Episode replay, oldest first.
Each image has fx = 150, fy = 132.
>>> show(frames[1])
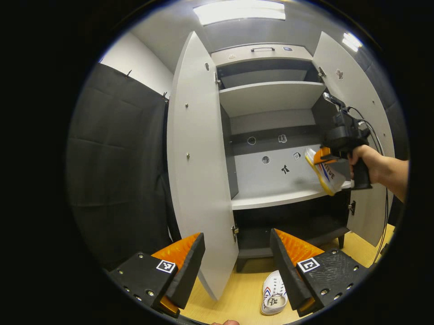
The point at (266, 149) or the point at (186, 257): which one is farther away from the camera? The point at (266, 149) is further.
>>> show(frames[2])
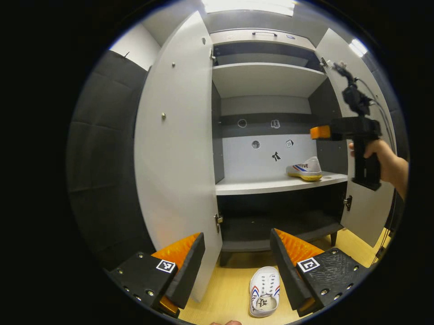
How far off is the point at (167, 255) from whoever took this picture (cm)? That's 8.8 cm.
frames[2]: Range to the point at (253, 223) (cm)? I'd estimate 52.8 cm.
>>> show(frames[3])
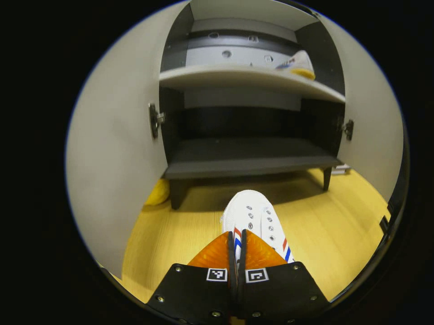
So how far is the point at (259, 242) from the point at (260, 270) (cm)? I'd say 4.2 cm.
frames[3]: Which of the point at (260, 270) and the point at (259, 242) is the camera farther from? The point at (259, 242), I'd say.
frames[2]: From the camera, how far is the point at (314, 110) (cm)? 52.4 cm or so.
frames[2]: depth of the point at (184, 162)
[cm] Approximately 25.7 cm.
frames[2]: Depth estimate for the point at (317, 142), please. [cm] Close to 56.0 cm.
